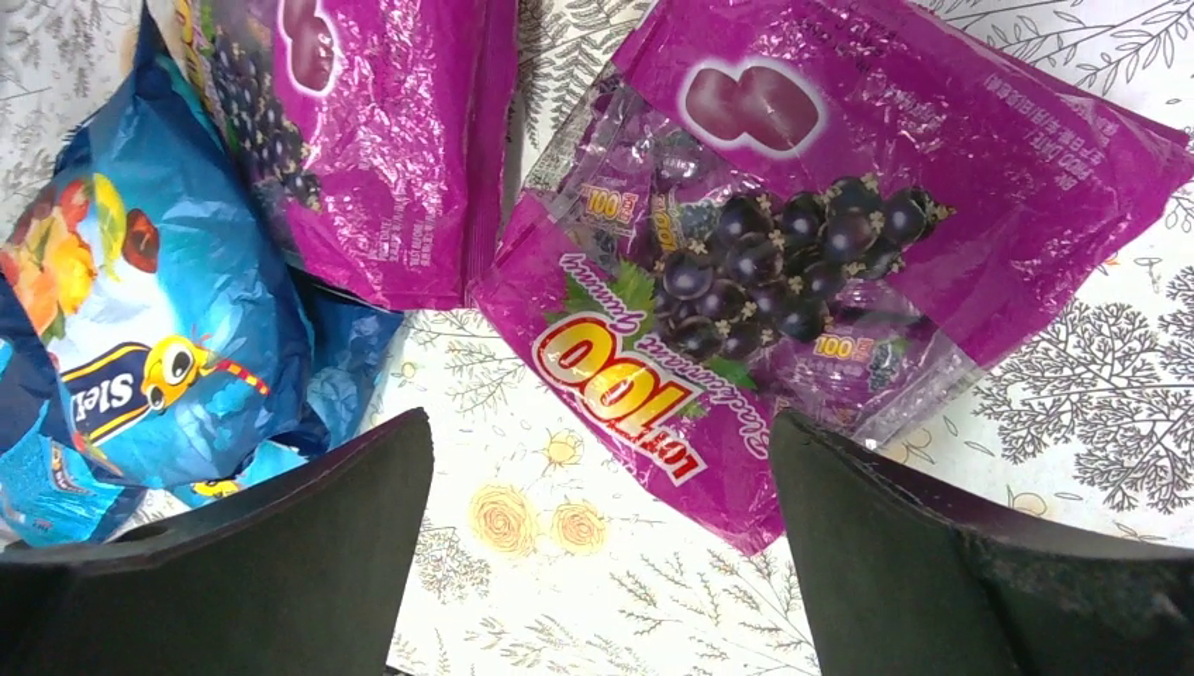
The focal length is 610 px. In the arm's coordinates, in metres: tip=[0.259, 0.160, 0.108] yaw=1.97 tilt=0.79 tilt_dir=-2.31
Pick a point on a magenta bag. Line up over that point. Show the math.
Magenta bag: at (358, 90)
Going straight down, the gripper lands at: (654, 383)
Offset right in the picture: about -0.102 m
Offset up in the picture: about 0.094 m
Picture right, in the arm's axes = (cos(yaw), sin(yaw)) = (cos(1.97), sin(1.97)) = (-0.389, 0.921)
Picture up, in the arm's axes = (-sin(yaw), cos(yaw)) = (-0.921, -0.389)
Move = offset right * picture right + offset up * picture up = -0.102 * (-0.389, 0.921) + 0.094 * (-0.921, -0.389) = (-0.047, -0.131) m
Goal = tip + move = (0.259, 0.160) + (-0.047, -0.131) = (0.212, 0.029) m
Distance to move = sqrt((-0.047)^2 + (-0.131)^2) = 0.139 m
Already lined up (within 0.02 m)? 0.139 >= 0.02, so no
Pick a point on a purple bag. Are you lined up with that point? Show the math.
Purple bag: at (839, 207)
Going straight down, the gripper lands at: (654, 383)
Offset right in the picture: about 0.051 m
Offset up in the picture: about 0.051 m
Picture right, in the arm's axes = (cos(yaw), sin(yaw)) = (cos(1.97), sin(1.97)) = (-0.389, 0.921)
Picture up, in the arm's axes = (-sin(yaw), cos(yaw)) = (-0.921, -0.389)
Move = offset right * picture right + offset up * picture up = 0.051 * (-0.389, 0.921) + 0.051 * (-0.921, -0.389) = (-0.067, 0.027) m
Goal = tip + move = (0.259, 0.160) + (-0.067, 0.027) = (0.192, 0.187) m
Distance to move = sqrt((-0.067)^2 + 0.027^2) = 0.072 m
Lined up (within 0.02 m)? 0.072 >= 0.02, so no
